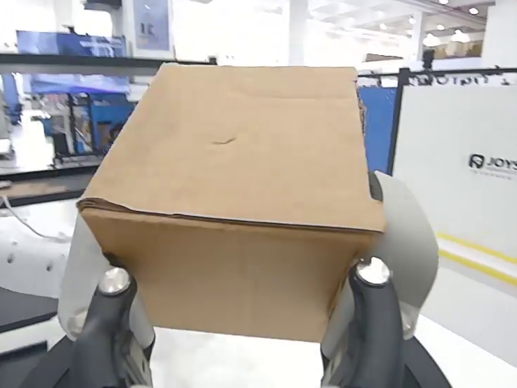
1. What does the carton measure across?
That'd be about 7.8cm.
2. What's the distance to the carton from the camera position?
8.7cm or so.
